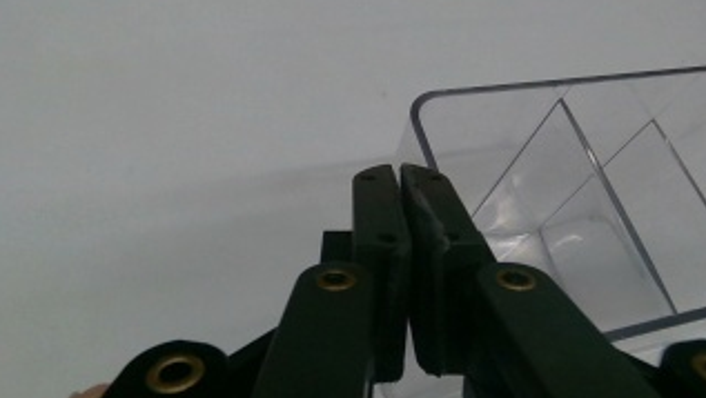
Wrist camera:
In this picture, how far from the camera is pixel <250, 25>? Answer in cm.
25.2cm.
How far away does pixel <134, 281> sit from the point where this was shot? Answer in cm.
18.1cm.
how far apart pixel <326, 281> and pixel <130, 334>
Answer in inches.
5.0in.
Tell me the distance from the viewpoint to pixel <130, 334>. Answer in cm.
17.2cm.
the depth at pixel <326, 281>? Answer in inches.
3.0in.
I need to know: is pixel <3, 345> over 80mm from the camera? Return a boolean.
True
